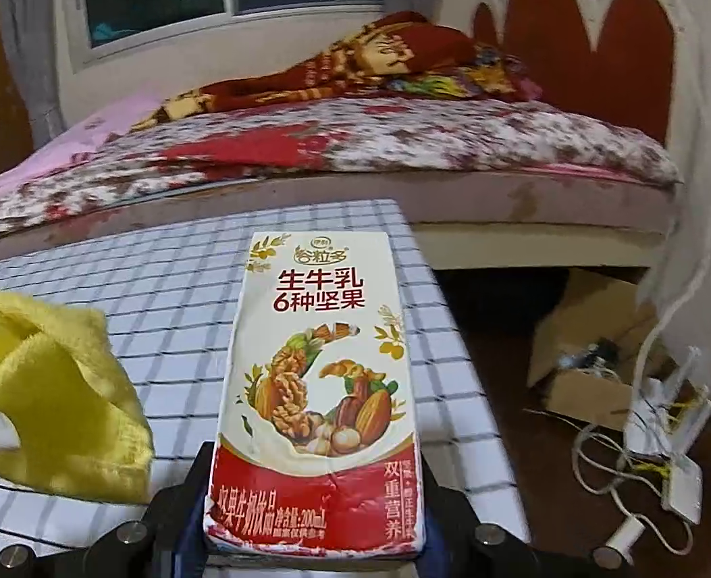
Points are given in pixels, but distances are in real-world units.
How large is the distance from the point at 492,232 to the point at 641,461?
1.821 feet

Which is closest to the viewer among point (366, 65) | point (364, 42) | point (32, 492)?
point (32, 492)

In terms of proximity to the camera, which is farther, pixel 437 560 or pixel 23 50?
pixel 23 50

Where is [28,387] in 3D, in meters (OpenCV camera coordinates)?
(-0.102, 0.028, 0.097)

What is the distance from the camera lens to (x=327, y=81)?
141.1 cm

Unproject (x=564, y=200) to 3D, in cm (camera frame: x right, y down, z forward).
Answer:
(40.7, -18.1, 72.4)

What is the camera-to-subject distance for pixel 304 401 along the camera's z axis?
0.338 feet

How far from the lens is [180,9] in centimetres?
163.1

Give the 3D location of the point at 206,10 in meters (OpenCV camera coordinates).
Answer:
(-0.685, -1.454, 1.661)

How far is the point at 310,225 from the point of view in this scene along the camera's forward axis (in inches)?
21.59

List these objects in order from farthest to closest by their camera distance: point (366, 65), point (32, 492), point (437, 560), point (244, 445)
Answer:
1. point (366, 65)
2. point (32, 492)
3. point (244, 445)
4. point (437, 560)

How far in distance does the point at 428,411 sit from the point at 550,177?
24.15 inches

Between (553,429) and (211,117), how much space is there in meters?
1.25

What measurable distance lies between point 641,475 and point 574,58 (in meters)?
1.14

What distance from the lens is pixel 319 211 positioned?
59.1cm

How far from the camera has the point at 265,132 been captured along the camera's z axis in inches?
29.07

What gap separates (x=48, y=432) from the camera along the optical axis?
0.325 ft

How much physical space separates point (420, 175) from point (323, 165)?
160 millimetres

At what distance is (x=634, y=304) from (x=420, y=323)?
32.73 inches

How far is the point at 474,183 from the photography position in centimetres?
69.1

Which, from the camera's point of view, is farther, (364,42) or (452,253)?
(364,42)

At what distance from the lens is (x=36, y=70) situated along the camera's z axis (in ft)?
4.71

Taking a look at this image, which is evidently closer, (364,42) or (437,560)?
(437,560)
